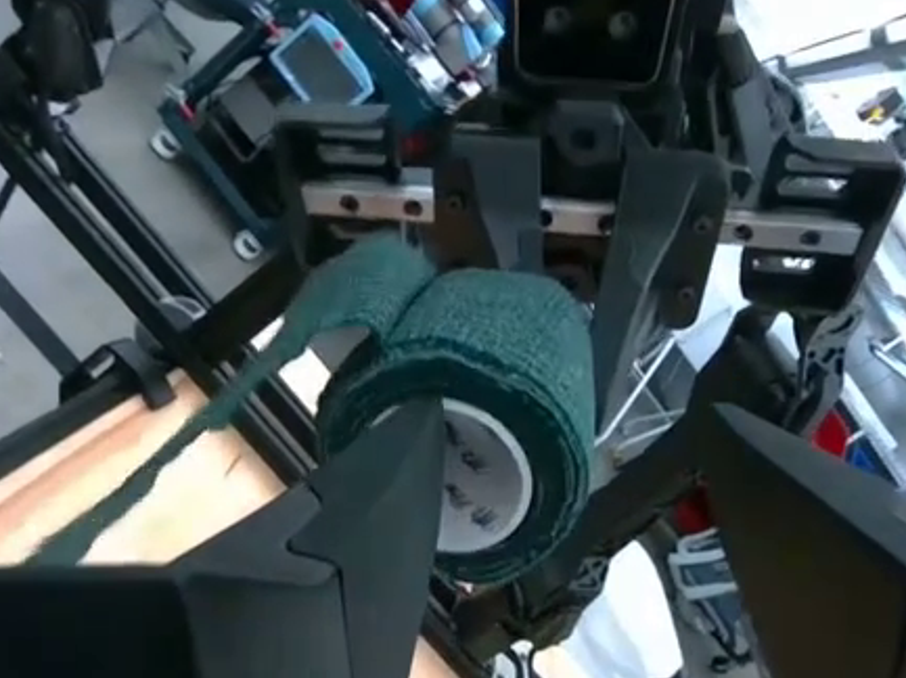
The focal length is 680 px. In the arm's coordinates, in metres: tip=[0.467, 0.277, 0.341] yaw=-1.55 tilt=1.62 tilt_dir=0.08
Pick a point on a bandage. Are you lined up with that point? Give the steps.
Bandage: at (467, 404)
Going straight down, the gripper lands at: (554, 447)
Gap right in the picture ~ -0.015 m
Gap up in the picture ~ -0.001 m
Picture right, in the arm's axes = (cos(yaw), sin(yaw)) = (cos(-1.55), sin(-1.55)) = (0.021, -1.000)
Picture up, in the arm's axes = (-sin(yaw), cos(yaw)) = (1.000, 0.021)
Move = gap right * picture right + gap up * picture up = -0.015 * (0.021, -1.000) + (-0.001) * (1.000, 0.021) = (-0.001, 0.015) m
Goal = tip + move = (0.467, 0.277) + (-0.001, 0.015) = (0.466, 0.292) m
Length of the move = sqrt((-0.001)**2 + 0.015**2) = 0.015 m
Lined up (within 0.02 m)? 0.015 < 0.02, so yes
